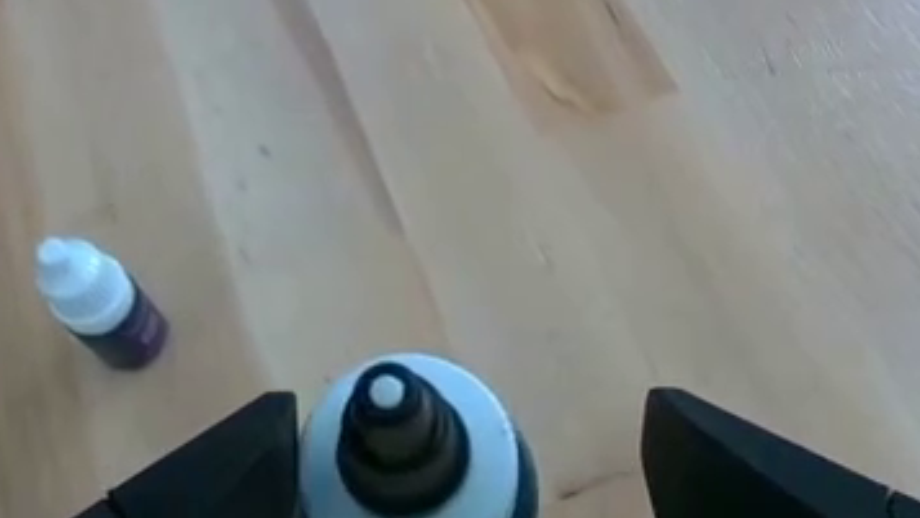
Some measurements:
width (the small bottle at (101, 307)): 0.017 metres
